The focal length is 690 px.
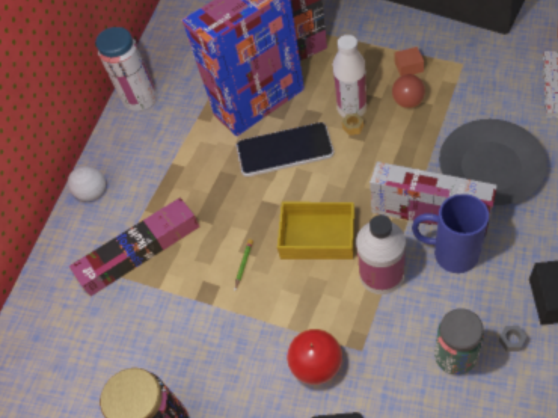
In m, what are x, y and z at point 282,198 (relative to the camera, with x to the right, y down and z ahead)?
(0.007, -0.016, 1.125)

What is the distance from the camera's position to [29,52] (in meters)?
1.09

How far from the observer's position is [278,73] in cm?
116.8

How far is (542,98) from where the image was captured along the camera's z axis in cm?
116.4

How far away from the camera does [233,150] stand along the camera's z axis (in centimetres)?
119.2

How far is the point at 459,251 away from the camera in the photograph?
37.55 inches

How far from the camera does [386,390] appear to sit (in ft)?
3.06

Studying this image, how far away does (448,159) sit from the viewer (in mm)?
1106

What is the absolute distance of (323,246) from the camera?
3.363 feet

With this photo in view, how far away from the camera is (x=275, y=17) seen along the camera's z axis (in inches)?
42.54
